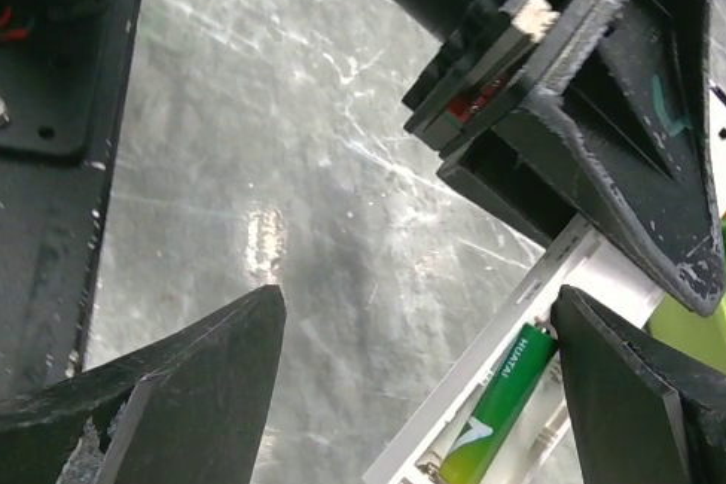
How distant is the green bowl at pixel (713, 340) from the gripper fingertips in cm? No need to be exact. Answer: 24 cm away.
